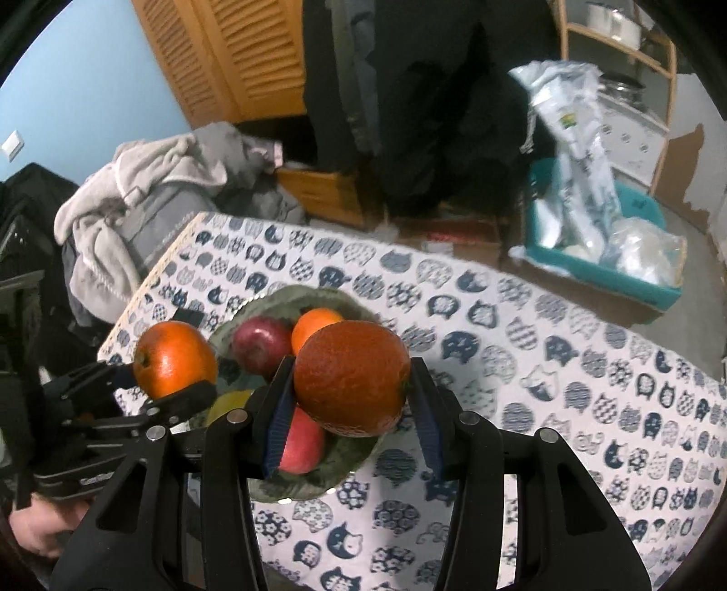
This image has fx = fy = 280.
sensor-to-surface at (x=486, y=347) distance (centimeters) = 25.8
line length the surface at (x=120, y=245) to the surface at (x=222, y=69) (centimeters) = 60.5
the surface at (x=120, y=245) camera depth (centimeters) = 40.5
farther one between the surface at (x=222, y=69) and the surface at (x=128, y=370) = surface at (x=222, y=69)
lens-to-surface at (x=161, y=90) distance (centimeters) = 69.1
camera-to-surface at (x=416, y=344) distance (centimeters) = 29.4
